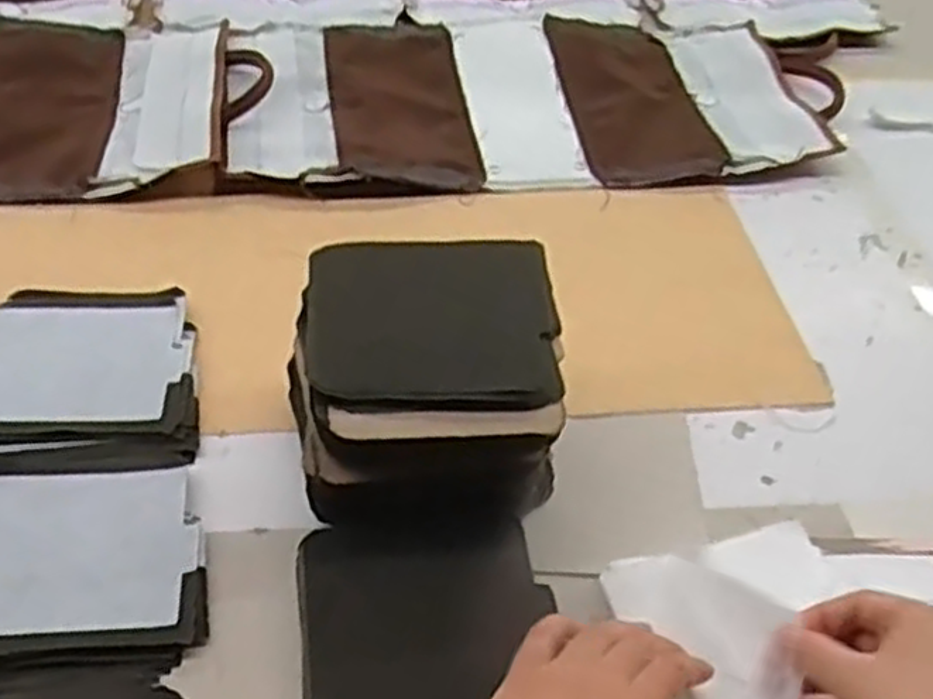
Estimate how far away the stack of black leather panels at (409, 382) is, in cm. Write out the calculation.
Endpoints: (425, 242), (425, 515)
Real size ≈ 16.1 cm
Apparent size = 515 - 242 = 273 px
Focal length ≈ 970 px
Distance = focal length * real size / apparent size = 970 * 16.1 / 273 = 57.2 cm
